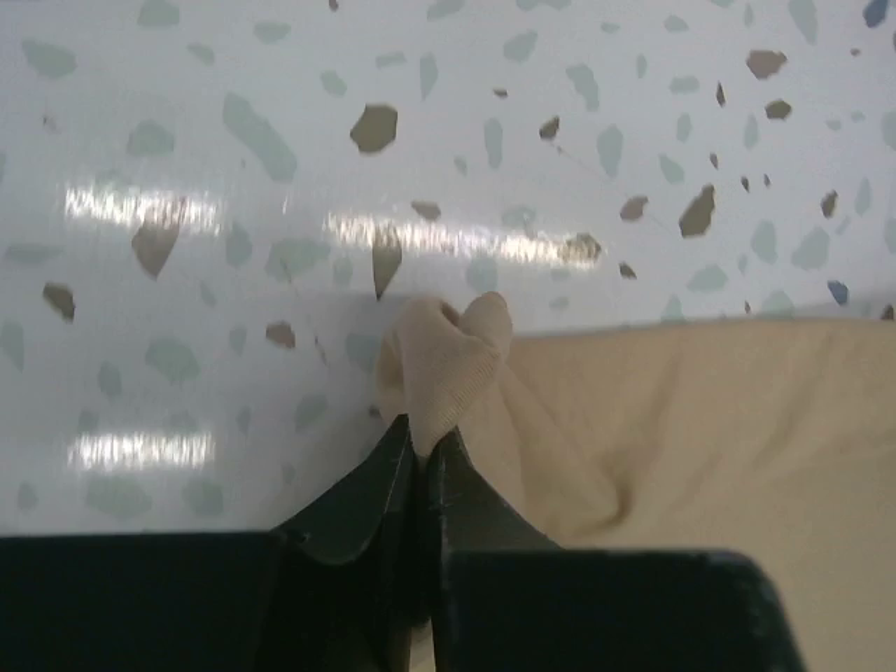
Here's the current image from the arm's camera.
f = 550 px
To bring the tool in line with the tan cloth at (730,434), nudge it right.
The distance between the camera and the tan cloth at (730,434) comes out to 24.5cm.
